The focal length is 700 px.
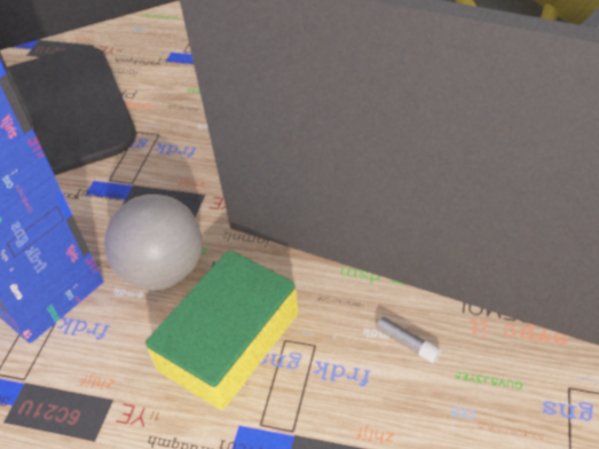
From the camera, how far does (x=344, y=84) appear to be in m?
0.383

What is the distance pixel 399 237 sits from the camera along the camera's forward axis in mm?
459

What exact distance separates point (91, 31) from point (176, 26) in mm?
91

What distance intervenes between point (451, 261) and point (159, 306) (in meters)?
0.205

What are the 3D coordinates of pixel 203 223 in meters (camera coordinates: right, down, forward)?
(-0.075, 0.000, 0.545)

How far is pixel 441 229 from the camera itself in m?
0.435

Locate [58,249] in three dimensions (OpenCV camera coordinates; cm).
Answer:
(-15.8, 1.6, 46.3)

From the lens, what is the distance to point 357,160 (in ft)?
1.388

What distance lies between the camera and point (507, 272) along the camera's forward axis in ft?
1.434

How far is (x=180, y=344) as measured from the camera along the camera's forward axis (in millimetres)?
434

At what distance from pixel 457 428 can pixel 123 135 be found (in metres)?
0.368

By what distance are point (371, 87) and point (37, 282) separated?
0.253 meters

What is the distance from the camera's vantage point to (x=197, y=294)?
457mm

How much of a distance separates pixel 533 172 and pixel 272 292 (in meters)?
0.180

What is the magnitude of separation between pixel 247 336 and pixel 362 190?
11.6 centimetres

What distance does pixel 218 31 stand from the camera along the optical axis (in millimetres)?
396

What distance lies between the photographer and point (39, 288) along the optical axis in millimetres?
465

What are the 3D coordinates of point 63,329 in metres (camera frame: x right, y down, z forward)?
(-0.164, 0.073, 0.490)
